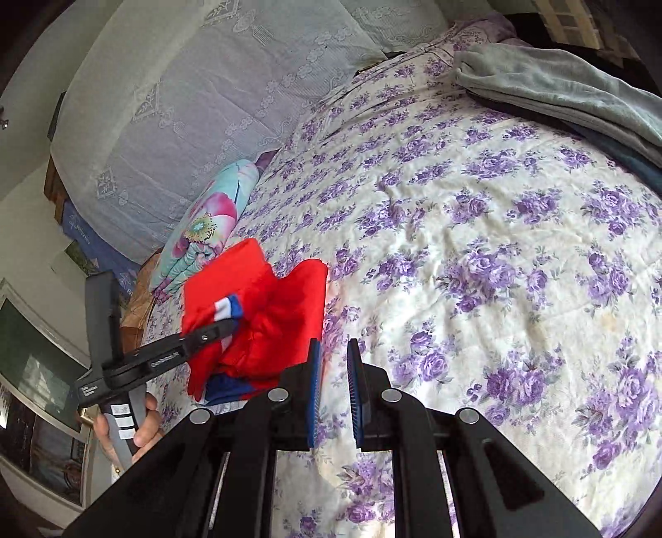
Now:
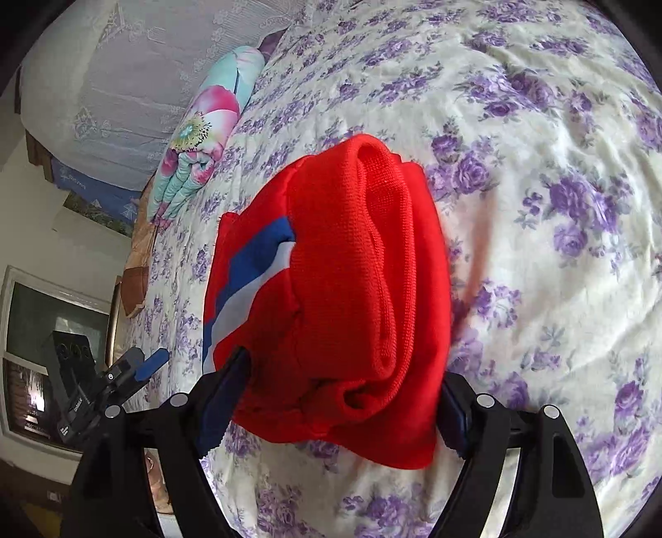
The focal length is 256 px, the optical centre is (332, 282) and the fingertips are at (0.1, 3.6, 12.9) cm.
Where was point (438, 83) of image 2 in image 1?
[349, 218]
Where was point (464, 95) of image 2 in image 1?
[358, 225]
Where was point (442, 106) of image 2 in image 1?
[346, 233]
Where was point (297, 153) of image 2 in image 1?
[274, 258]
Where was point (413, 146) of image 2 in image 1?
[329, 256]
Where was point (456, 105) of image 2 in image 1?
[353, 231]
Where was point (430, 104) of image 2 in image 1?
[341, 232]
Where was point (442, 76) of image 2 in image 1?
[353, 213]
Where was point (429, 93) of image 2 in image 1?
[343, 225]
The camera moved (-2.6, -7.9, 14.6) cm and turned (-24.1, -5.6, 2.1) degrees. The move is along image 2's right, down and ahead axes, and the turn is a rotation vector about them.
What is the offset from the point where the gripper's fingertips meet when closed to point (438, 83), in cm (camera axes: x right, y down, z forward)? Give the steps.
Match in image 1: (349, 218)
Lens distortion: too large to triangulate
Depth by eye ≈ 13.0 cm
Right of the camera ≈ 7.6 cm
Down from the camera ≈ -14.3 cm
From the fingertips = (right, down, depth) − fingertips = (7.6, -14.3, 13.0) − (0.1, 3.6, 12.9) = (7.5, -17.9, 0.1) cm
Would the fingertips close on that exact spot? no
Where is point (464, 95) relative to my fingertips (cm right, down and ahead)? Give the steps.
Match in image 1: (358, 225)
Lens distortion: too large to triangulate
Depth by eye ≈ 11.5 cm
Right of the camera ≈ 8.5 cm
Down from the camera ≈ -12.0 cm
From the fingertips = (right, down, depth) − fingertips = (8.5, -12.0, 11.5) − (0.1, 3.6, 12.9) = (8.4, -15.6, -1.4) cm
Would the fingertips close on that exact spot? no
